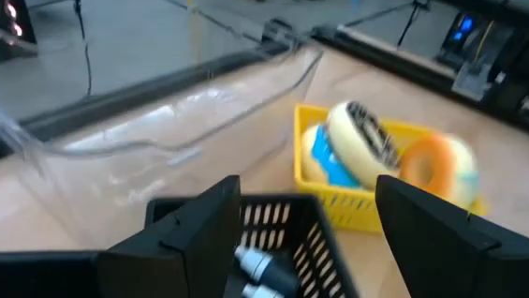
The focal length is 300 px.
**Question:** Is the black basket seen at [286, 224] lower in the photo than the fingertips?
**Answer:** yes

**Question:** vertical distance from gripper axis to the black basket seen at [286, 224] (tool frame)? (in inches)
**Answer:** down 3.1

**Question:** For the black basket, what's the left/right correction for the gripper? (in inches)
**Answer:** left 0.2

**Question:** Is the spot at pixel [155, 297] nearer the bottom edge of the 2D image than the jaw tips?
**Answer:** yes

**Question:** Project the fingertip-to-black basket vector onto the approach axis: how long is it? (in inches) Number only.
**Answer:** 3.3

